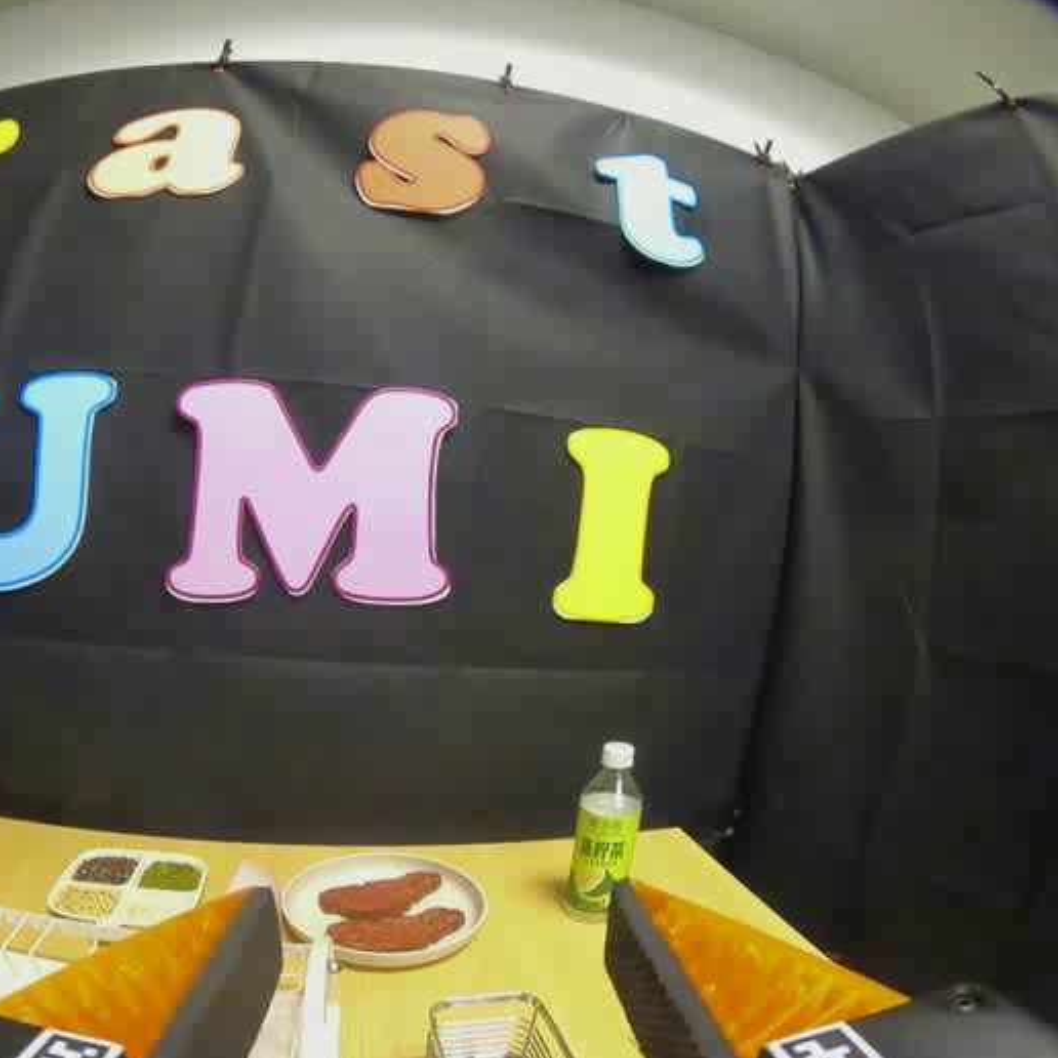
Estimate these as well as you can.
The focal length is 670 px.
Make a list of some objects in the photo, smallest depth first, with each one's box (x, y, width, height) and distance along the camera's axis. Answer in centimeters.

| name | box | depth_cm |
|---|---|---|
| white divided tray | [47, 847, 162, 82] | 52.9 |
| brown steak | [328, 906, 137, 47] | 52.9 |
| green plastic bottle | [564, 740, 80, 181] | 57.3 |
| white plate | [279, 853, 207, 115] | 57.6 |
| brown steak | [318, 869, 125, 50] | 59.5 |
| purple letter M | [166, 379, 291, 226] | 78.4 |
| yellow letter | [552, 429, 118, 194] | 87.7 |

